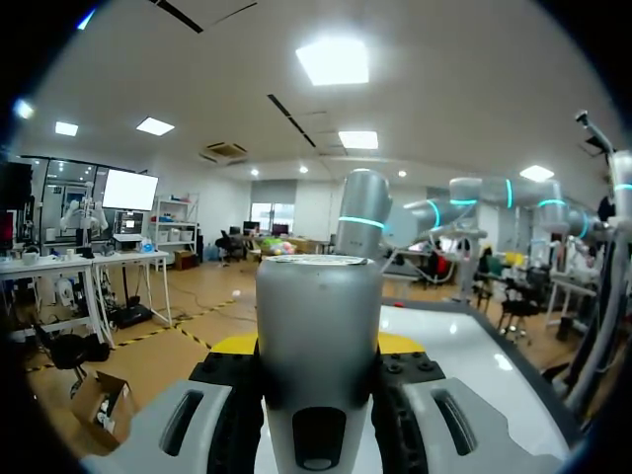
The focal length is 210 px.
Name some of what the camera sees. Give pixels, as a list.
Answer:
- inspection probe (318,297)

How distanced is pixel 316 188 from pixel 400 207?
530.3cm

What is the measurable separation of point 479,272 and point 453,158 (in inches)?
88.73

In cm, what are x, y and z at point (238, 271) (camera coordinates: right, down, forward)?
(-183.9, 59.8, 439.0)

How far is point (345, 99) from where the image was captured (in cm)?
205.1

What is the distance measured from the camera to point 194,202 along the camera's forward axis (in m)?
4.426

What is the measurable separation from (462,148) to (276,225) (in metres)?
4.912

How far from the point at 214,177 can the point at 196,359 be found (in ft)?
16.603

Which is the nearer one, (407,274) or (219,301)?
(407,274)

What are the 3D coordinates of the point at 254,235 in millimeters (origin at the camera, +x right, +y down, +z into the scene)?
(-1878, -246, 5684)

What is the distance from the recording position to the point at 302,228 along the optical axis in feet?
18.649

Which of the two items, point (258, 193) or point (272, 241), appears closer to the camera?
point (272, 241)

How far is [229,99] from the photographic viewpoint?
1968mm

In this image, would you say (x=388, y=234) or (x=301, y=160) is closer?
(x=388, y=234)

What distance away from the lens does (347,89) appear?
6.043ft

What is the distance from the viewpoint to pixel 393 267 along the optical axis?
6.537ft

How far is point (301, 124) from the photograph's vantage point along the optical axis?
278.9 centimetres

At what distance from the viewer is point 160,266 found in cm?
356.5
